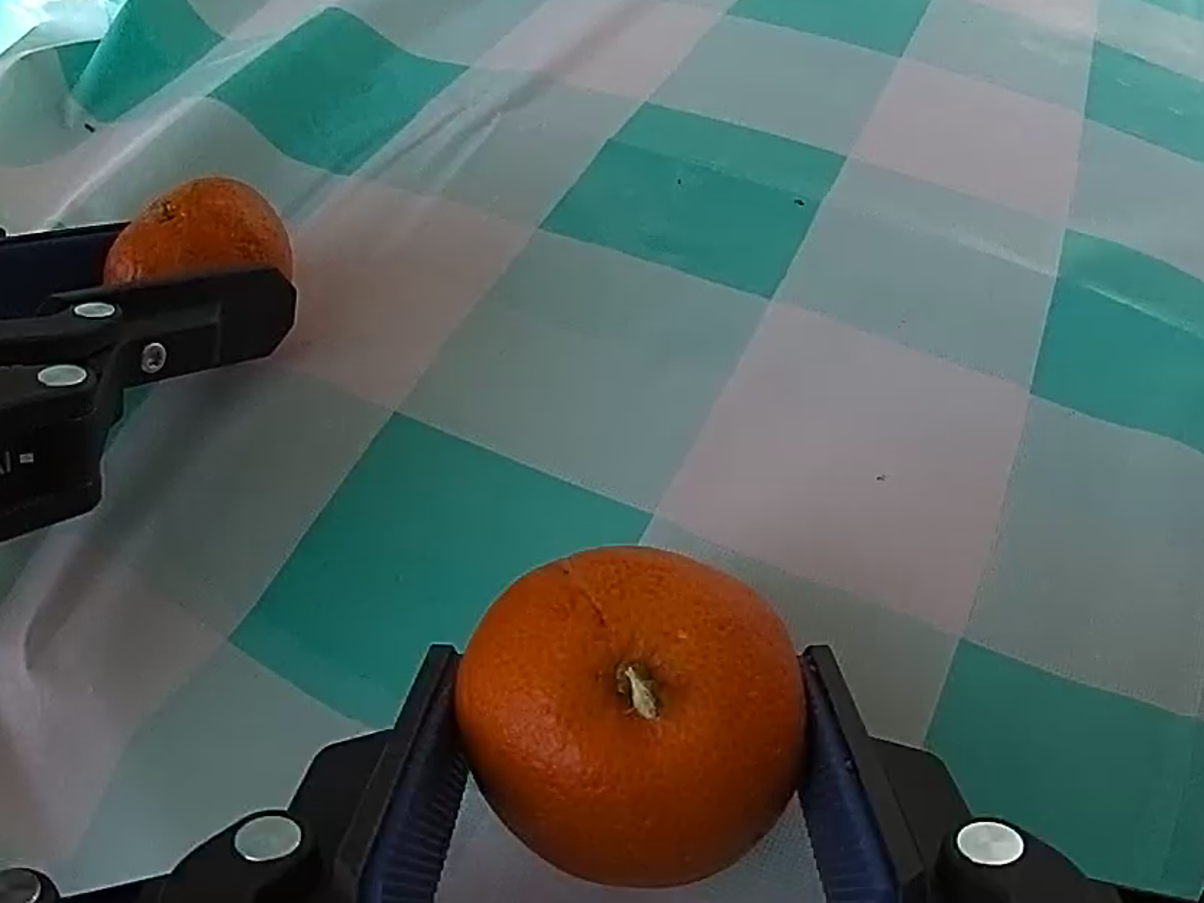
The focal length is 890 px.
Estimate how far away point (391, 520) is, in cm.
15.9
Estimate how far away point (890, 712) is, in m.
0.135
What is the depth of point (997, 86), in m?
0.231
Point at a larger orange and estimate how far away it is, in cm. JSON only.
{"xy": [628, 690], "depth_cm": 9.5}
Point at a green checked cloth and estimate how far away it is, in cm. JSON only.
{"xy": [942, 109], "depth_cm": 22.3}
